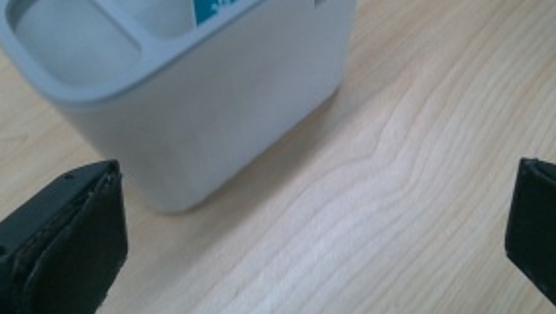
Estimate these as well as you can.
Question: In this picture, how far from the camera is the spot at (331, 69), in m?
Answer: About 0.233 metres.

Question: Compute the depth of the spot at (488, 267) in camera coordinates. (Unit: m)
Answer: It's roughly 0.213 metres from the lens.

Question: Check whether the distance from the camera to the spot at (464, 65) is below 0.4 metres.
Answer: Yes.

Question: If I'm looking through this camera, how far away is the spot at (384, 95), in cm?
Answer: Roughly 26.4 centimetres from the viewpoint.

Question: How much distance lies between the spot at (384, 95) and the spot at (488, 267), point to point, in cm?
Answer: Best guess: 11.3 centimetres.

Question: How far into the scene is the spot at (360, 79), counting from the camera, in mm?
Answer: Somewhere near 270 millimetres.

